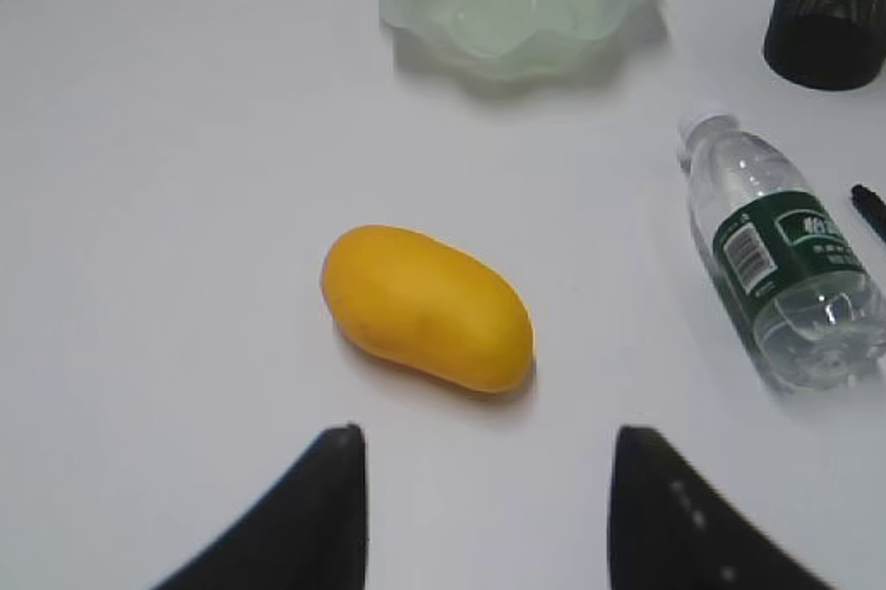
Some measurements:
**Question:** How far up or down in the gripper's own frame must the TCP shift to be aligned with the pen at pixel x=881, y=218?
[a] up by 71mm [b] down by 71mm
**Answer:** b

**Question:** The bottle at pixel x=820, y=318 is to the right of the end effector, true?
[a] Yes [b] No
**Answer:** a

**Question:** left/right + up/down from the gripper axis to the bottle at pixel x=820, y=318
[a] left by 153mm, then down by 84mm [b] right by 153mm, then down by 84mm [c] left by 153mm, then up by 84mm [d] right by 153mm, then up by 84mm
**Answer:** b

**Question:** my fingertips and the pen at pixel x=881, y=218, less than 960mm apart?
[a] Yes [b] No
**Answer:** a

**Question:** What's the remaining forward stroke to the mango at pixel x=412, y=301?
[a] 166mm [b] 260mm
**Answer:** b

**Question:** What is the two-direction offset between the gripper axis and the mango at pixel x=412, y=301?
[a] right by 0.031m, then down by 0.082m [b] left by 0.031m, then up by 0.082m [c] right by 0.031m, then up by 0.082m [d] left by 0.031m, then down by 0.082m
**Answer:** d

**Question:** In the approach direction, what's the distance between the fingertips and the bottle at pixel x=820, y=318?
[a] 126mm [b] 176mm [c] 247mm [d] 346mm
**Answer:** c

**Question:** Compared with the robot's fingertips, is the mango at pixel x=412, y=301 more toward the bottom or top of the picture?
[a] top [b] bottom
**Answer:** a

